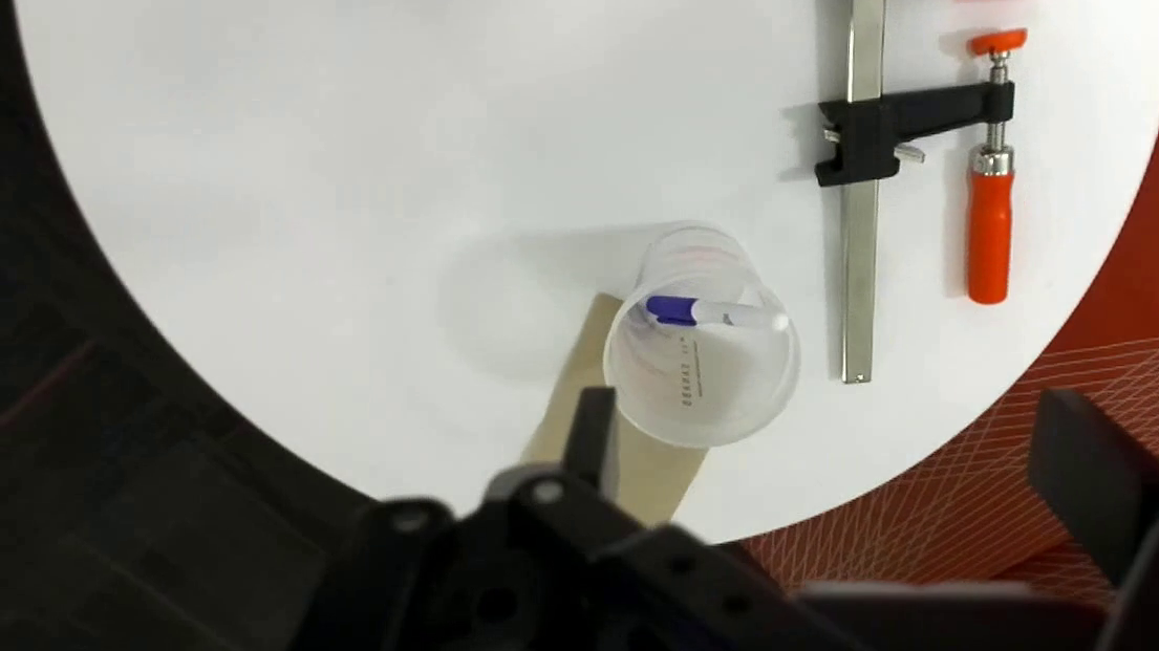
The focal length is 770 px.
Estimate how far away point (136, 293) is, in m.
0.44
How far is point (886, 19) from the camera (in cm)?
40.5
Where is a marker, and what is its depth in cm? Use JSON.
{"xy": [687, 312], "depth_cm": 41.1}
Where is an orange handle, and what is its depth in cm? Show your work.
Position in the image: (990, 187)
Opposite edges: (986, 303), (992, 176)
Size in the image = sqrt((992 - 986)^2 + (303 - 176)^2) = 127 px
Physical size: about 7.8 cm
Distance = focal length * physical size / size in the image = 770 * 7.8 / 127 = 47.3 cm
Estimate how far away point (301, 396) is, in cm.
48.3
